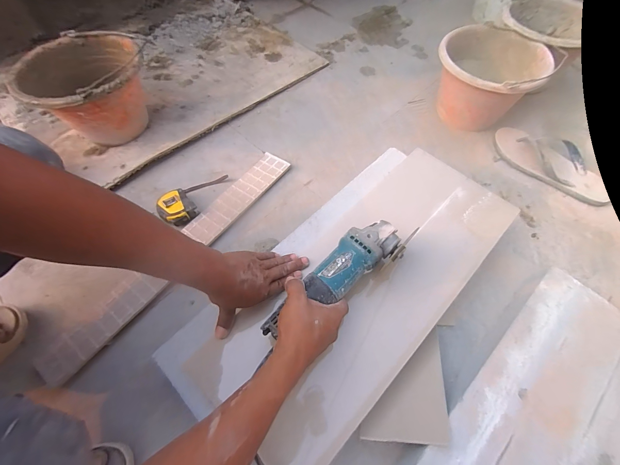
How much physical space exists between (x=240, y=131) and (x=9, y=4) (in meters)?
0.704

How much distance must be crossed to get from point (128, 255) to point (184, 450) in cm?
18.9

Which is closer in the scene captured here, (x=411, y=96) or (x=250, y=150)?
(x=250, y=150)

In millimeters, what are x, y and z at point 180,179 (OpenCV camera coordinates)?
(-303, -124, 700)

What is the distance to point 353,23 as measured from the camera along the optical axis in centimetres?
102.0

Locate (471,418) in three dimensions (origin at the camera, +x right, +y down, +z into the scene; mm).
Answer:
(222, 255, 409)

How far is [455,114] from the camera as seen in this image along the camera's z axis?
749 millimetres

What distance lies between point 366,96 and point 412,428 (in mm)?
799

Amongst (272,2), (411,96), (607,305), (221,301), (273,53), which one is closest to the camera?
(221,301)

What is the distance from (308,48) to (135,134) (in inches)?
23.26

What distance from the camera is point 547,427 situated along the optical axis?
400 mm

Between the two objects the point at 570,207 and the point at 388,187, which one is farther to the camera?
the point at 570,207

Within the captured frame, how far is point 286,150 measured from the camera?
0.755 metres

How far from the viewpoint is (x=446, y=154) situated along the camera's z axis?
75.2cm

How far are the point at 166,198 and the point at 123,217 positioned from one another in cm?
39.2

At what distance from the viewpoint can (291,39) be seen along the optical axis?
3.219 ft

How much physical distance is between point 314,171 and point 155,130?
41.2 cm

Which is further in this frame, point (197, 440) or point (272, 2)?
point (272, 2)

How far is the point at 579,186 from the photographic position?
2.208ft

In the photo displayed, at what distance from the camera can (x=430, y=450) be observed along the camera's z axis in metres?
0.395

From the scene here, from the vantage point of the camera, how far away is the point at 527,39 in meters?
0.708

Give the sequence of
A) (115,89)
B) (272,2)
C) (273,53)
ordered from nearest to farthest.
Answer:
1. (115,89)
2. (273,53)
3. (272,2)

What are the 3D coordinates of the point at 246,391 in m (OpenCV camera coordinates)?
(-0.065, 0.164, 0.308)
